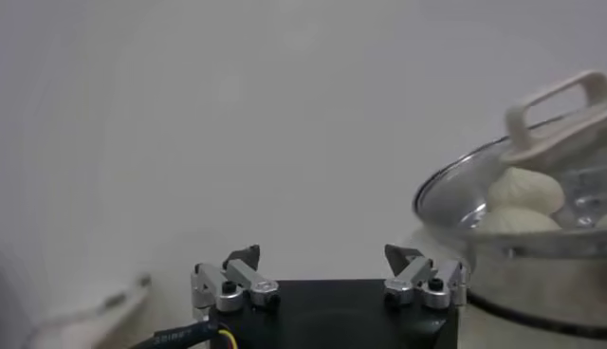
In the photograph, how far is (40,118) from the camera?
597 millimetres

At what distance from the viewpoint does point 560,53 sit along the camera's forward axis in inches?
22.44

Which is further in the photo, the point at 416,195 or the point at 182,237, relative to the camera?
the point at 182,237

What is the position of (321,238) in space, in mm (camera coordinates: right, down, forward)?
(29, 121, 620)

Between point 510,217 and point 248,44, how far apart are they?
0.502 m

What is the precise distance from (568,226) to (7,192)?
91.0 centimetres

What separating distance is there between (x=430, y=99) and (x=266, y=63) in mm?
313

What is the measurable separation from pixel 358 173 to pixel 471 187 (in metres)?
0.244

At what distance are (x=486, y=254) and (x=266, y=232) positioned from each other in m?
0.450

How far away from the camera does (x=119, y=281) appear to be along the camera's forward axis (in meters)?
0.633

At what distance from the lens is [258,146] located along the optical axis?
23.51 inches

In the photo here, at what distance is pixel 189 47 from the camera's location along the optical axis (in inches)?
22.72

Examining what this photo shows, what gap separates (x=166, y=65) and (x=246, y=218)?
0.326 m

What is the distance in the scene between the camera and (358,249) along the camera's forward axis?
24.50 inches

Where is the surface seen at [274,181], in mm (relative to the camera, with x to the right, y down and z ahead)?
(-62, 8, 606)

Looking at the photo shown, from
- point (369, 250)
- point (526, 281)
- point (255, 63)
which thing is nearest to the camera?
point (526, 281)

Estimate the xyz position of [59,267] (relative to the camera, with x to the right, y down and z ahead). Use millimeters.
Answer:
(-506, 185, 631)

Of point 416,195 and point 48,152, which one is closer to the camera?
point 416,195

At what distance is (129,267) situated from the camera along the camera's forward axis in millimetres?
628

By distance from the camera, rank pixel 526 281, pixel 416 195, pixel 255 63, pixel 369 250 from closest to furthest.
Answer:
pixel 526 281 < pixel 416 195 < pixel 255 63 < pixel 369 250

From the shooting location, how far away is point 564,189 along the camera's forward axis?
1.180 feet

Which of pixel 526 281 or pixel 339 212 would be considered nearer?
pixel 526 281

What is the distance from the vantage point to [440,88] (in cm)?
57.8
